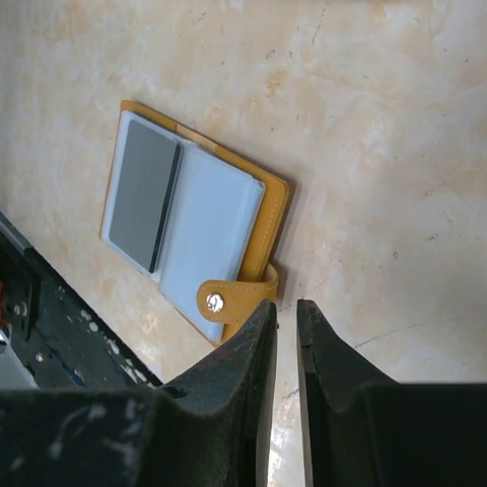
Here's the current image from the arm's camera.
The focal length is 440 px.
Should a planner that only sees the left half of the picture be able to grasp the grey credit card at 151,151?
Yes
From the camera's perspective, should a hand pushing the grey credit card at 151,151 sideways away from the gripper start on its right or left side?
Right
